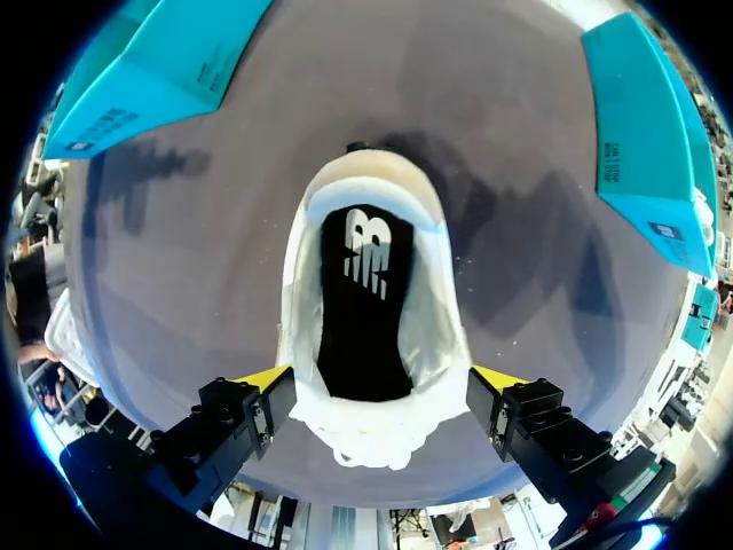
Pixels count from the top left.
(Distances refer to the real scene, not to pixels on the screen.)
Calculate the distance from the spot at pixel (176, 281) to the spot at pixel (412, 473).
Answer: approx. 42.6 centimeters
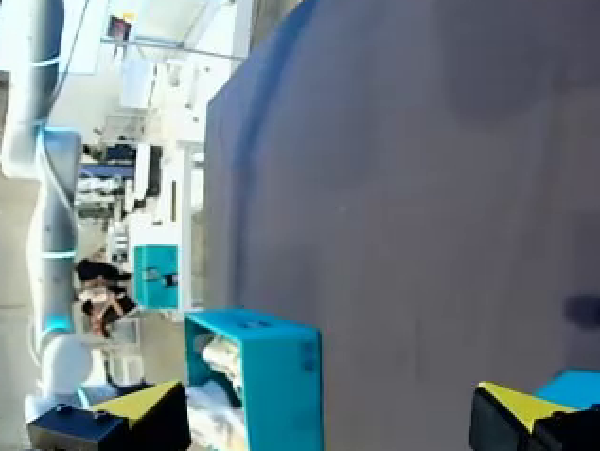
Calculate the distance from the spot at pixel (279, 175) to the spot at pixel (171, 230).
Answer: approx. 117.9 centimeters
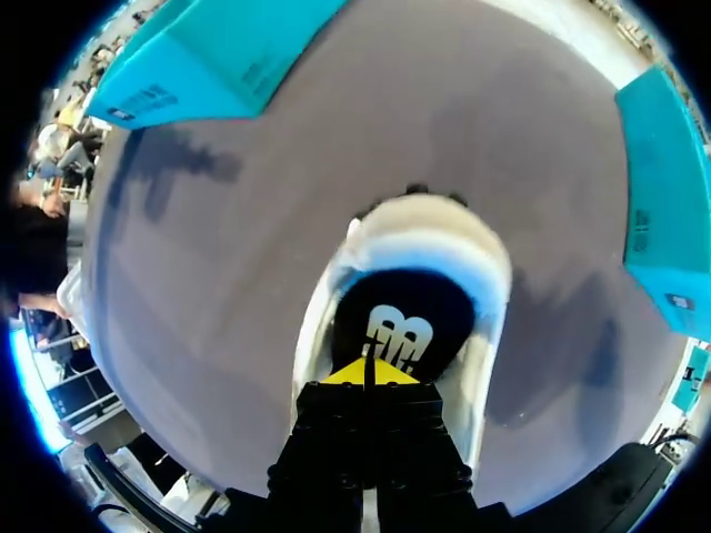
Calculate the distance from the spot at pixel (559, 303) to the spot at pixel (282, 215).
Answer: approx. 25.0 centimeters
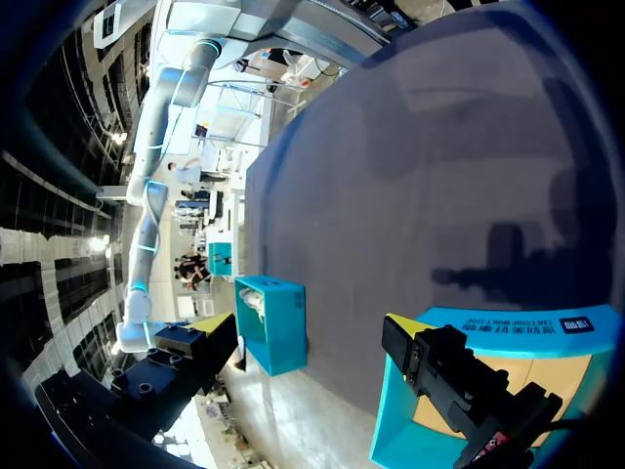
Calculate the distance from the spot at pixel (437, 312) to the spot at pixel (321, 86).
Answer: approx. 239.9 centimeters
